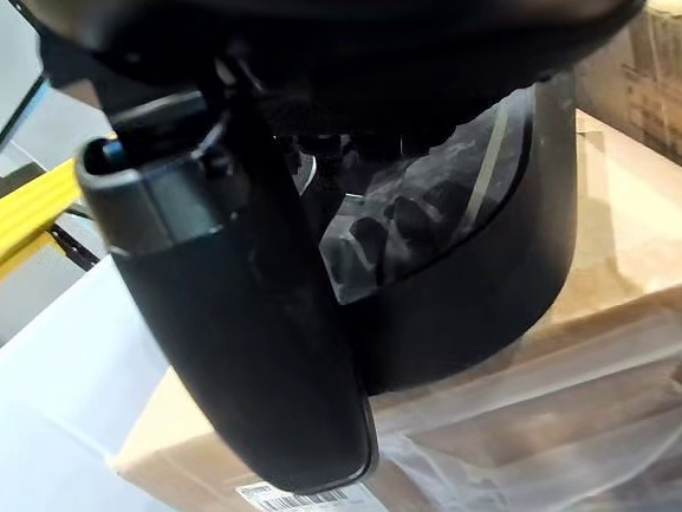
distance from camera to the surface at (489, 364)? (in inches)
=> roughly 4.1 in
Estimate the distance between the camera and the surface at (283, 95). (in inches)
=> roughly 2.2 in
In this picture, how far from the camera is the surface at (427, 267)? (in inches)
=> roughly 3.1 in
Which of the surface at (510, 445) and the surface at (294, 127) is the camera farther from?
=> the surface at (510, 445)
